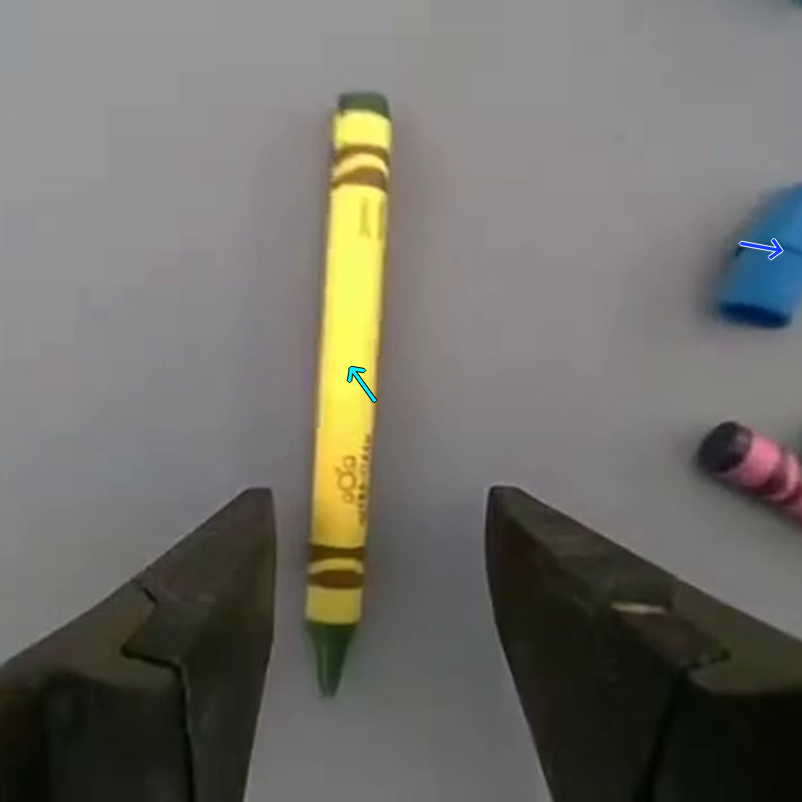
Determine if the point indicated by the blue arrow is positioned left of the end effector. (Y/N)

N

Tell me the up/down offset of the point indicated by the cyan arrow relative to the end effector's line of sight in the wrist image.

2.1 cm up

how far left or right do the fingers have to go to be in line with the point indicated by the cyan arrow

0.6 cm left

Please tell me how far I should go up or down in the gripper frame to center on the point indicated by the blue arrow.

3.8 cm up

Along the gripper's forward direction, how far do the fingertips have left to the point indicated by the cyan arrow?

About 0.8 cm

